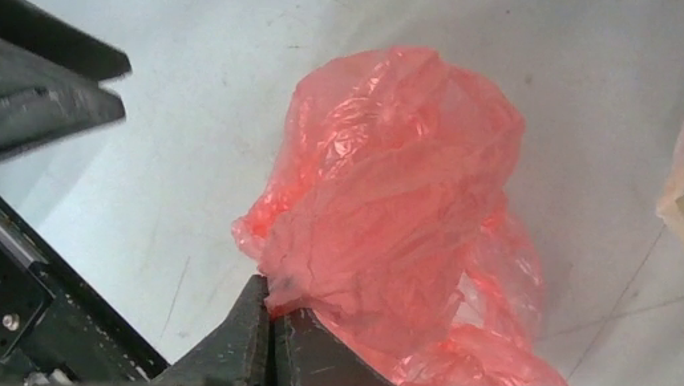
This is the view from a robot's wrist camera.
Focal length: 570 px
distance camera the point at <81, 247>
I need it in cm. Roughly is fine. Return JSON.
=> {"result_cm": 47}
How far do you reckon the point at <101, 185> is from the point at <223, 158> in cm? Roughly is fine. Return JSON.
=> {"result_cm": 12}
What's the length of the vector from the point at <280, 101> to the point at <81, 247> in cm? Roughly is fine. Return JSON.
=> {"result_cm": 21}
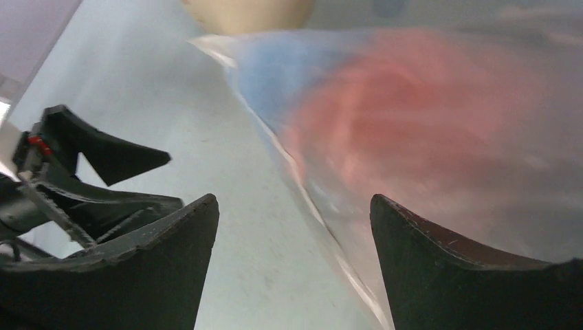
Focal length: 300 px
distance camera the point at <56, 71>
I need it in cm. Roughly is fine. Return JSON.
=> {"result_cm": 55}
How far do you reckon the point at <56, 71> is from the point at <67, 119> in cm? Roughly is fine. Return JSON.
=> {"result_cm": 37}
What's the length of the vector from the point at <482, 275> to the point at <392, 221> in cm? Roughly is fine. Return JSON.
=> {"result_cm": 5}
